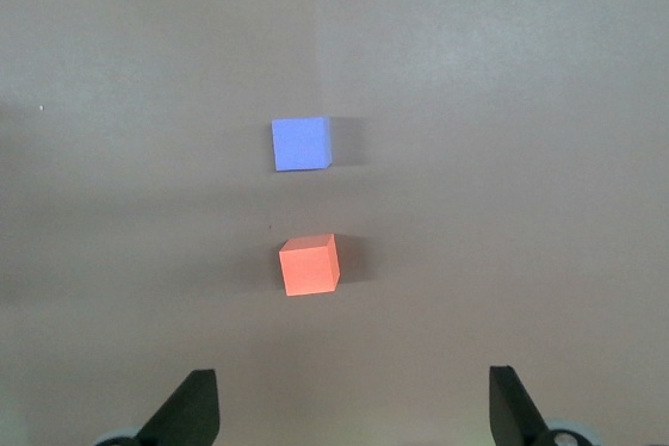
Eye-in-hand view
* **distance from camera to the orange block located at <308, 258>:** 57.3 centimetres
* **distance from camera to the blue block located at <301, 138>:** 54.3 centimetres
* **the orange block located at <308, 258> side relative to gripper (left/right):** left
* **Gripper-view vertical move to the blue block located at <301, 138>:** up
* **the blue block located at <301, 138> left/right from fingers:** left by 8.4 centimetres
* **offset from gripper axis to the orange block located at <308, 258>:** left by 8.0 centimetres; down by 5.1 centimetres
